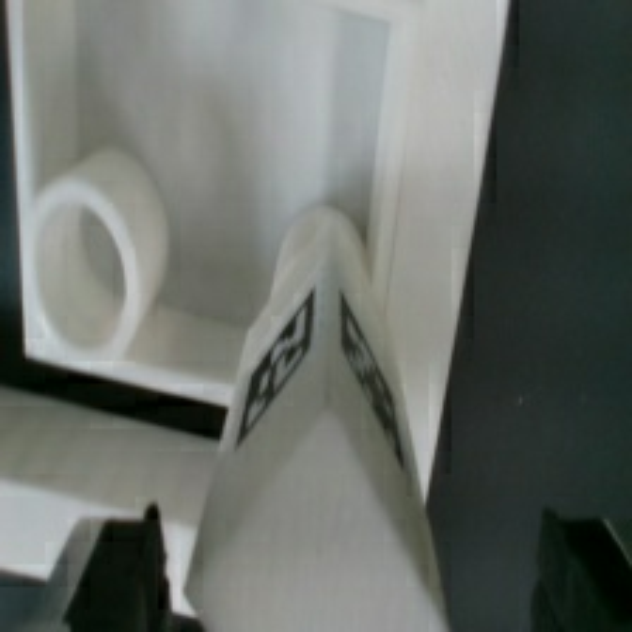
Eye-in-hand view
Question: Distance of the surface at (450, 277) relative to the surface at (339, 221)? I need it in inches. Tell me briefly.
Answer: The distance from the surface at (339, 221) to the surface at (450, 277) is 1.4 inches.

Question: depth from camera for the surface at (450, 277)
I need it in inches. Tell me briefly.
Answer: Along the camera's viewing axis, the surface at (450, 277) is 4.9 inches out.

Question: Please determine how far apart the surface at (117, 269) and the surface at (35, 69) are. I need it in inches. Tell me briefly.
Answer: The surface at (35, 69) lies at a distance from the surface at (117, 269) of about 1.7 inches.

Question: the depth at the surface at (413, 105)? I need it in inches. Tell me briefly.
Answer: The surface at (413, 105) appears at a camera distance of 4.5 inches.

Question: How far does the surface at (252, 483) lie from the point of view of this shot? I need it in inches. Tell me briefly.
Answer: From the lens, the surface at (252, 483) is about 2.9 inches away.

